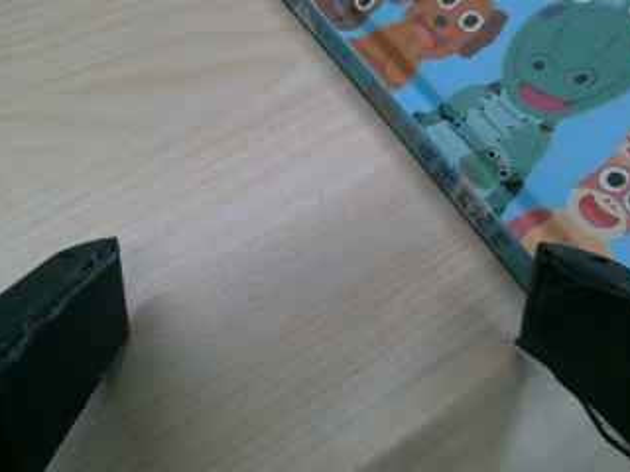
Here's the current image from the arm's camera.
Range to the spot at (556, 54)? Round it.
13 centimetres.

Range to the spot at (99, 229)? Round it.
11 centimetres.

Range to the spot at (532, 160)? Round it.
12 centimetres.

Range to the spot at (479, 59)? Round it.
13 centimetres.

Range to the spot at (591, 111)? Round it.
12 centimetres.

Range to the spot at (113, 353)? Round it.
8 centimetres.

